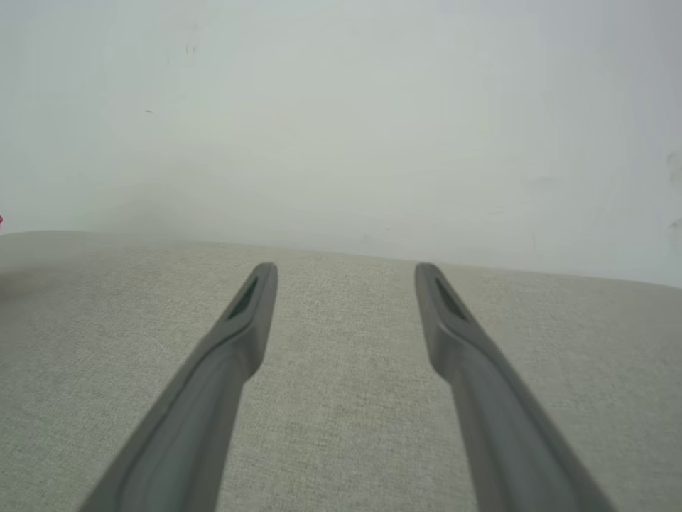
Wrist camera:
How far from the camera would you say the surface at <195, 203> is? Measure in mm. 655 millimetres
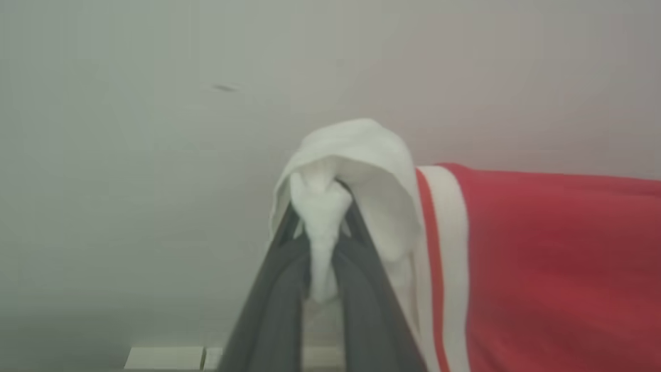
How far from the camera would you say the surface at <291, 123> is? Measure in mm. 254 millimetres
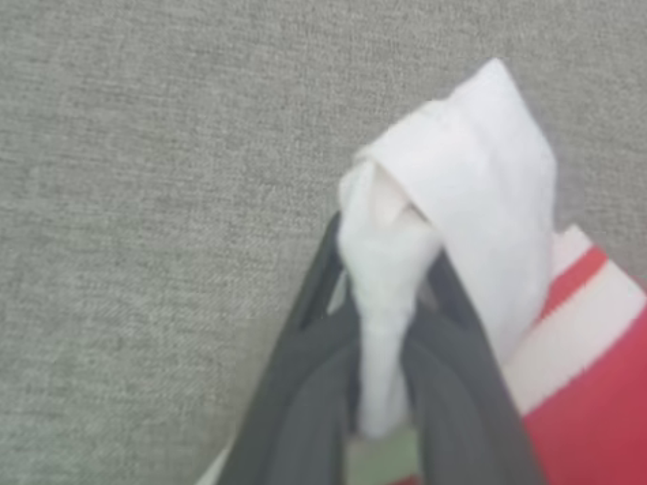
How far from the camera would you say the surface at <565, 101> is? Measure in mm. 198 millimetres
